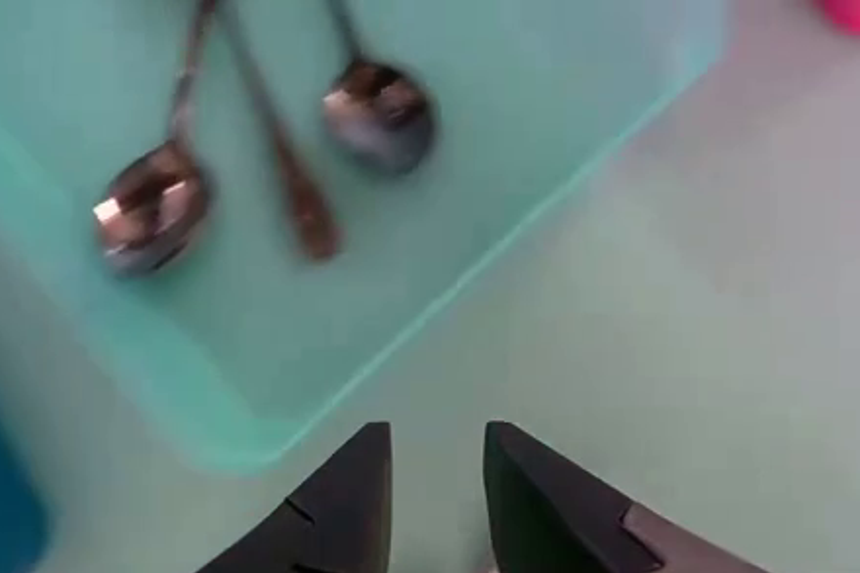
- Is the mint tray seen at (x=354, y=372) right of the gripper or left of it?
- That's left.
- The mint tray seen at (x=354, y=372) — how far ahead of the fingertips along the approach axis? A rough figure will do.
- Roughly 113 millimetres ahead of the tips.
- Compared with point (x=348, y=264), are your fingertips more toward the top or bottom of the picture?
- The fingertips are closer to the bottom edge than point (x=348, y=264).
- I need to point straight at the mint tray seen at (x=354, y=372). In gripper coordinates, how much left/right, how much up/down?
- Move 24 millimetres to the left and 31 millimetres down.
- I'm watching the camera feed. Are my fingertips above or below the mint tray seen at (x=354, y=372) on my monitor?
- The fingertips appear below the mint tray seen at (x=354, y=372) in the picture.
